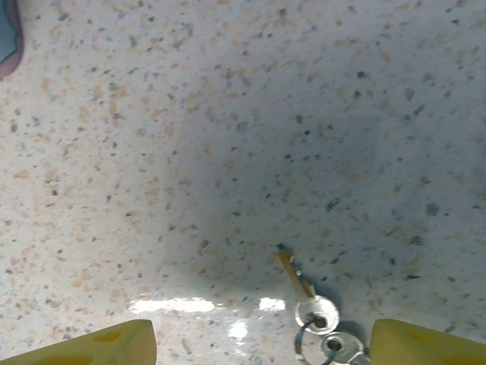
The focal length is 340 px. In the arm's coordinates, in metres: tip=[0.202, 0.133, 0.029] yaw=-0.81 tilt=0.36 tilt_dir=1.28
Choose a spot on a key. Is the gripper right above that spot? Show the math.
Key: at (307, 302)
Spot straight below the gripper: (273, 305)
Offset right in the picture ≈ 0.011 m
Offset up in the picture ≈ 0.002 m
Picture right, in the arm's axes = (cos(yaw), sin(yaw)) = (cos(-0.81), sin(-0.81)) = (0.689, -0.724)
Picture up, in the arm's axes = (-sin(yaw), cos(yaw)) = (0.724, 0.689)
Move = offset right × picture right + offset up × picture up = 0.011 × (0.689, -0.724) + 0.002 × (0.724, 0.689) = (0.009, -0.007) m
New position = tip + move = (0.202, 0.133) + (0.009, -0.007) = (0.211, 0.126) m
Length of the move = √(0.009² + (-0.007)²) = 0.011 m
Lined up (within 0.02 m)? 0.011 < 0.02, so yes
